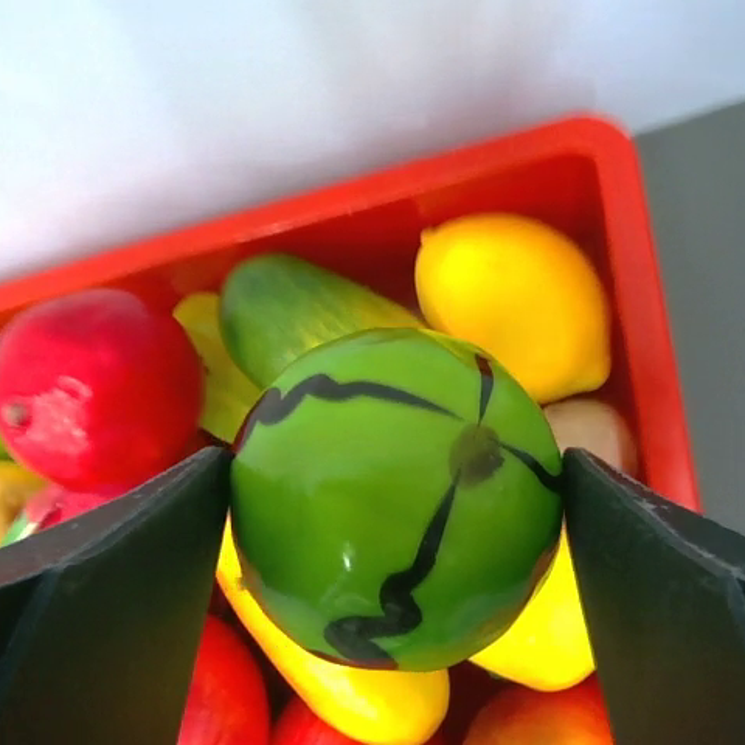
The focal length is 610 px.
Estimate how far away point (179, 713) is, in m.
0.114
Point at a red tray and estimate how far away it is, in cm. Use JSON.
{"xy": [621, 202], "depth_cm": 19.8}
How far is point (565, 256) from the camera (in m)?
0.220
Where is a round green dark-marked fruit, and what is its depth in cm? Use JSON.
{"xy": [381, 511], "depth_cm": 11.1}
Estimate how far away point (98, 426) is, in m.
0.203
